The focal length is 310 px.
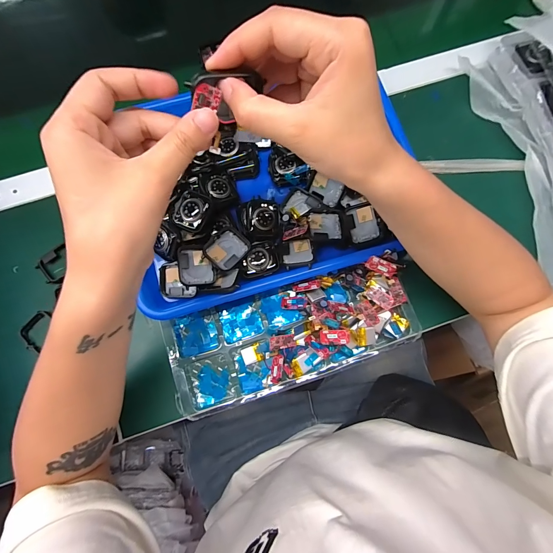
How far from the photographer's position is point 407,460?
0.274 metres

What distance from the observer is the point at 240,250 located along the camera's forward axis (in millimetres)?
318

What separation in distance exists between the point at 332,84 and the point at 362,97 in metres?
0.018

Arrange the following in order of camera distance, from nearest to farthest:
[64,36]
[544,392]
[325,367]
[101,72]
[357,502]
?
[101,72] < [544,392] < [357,502] < [325,367] < [64,36]

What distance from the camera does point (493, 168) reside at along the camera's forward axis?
36.1 cm

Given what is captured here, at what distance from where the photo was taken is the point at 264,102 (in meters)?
0.171

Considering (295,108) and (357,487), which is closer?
(295,108)

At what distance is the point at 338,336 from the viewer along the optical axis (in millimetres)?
315

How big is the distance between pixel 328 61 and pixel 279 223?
7.39 inches

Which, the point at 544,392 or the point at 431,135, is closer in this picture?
the point at 544,392

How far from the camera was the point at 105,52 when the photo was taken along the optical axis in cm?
92.5

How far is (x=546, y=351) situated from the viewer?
0.231m

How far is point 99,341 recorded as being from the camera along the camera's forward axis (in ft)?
0.626

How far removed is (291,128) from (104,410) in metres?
0.243

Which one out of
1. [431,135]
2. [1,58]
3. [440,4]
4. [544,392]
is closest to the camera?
[544,392]

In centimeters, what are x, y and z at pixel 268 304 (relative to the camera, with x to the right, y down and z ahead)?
(-0.9, 3.0, 33.9)

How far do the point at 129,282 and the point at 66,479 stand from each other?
0.181 m

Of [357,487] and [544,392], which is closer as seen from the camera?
[544,392]

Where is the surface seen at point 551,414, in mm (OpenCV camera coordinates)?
(187, 94, 212)

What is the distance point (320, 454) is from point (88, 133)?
349 millimetres

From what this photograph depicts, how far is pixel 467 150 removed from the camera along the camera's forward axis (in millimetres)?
382

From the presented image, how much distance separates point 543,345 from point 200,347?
0.301 metres

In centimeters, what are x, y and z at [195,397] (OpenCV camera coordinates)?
(-8.4, 12.5, 32.2)
